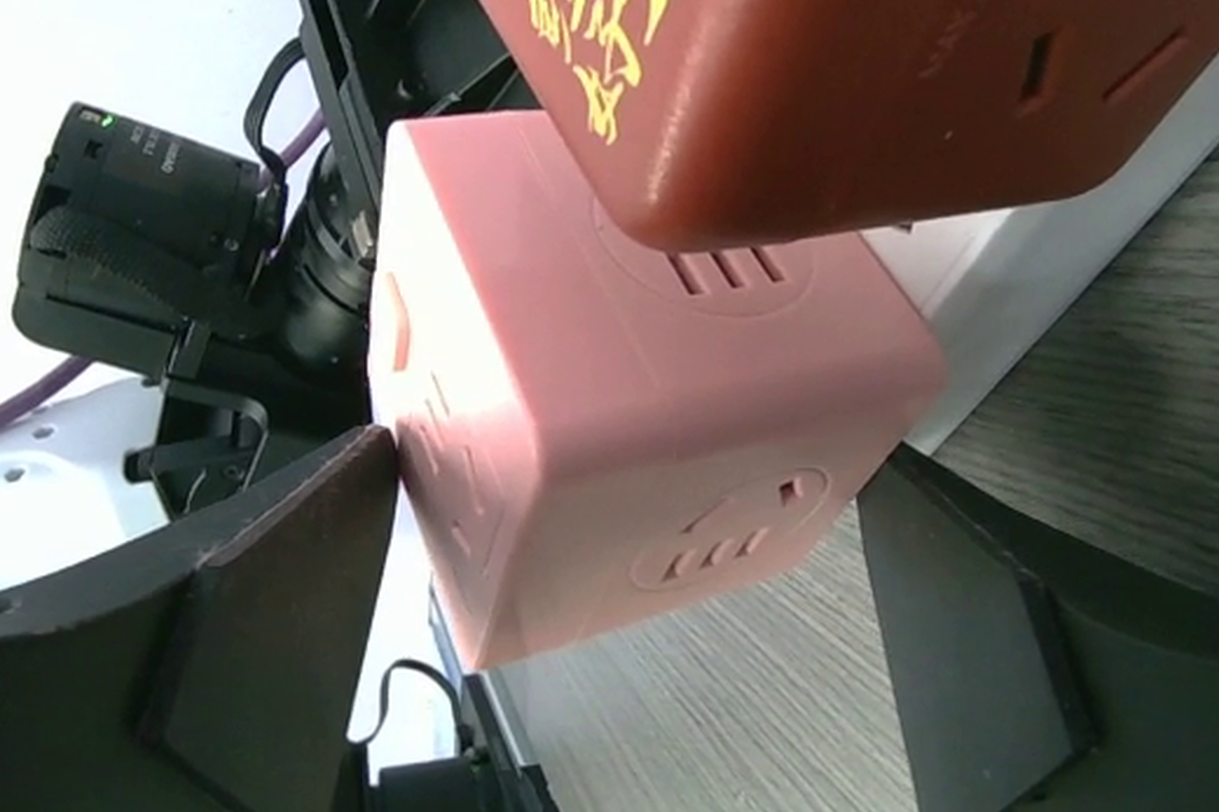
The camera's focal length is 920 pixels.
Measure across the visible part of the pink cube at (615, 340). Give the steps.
Actual span ≈ 8.0 cm
Opposite edges: (378, 417), (873, 258)
Apparent span = √((873 − 378)² + (417 − 258)²) = 520 px
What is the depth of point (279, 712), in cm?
10.2
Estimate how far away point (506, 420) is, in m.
0.097
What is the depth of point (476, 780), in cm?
48.6
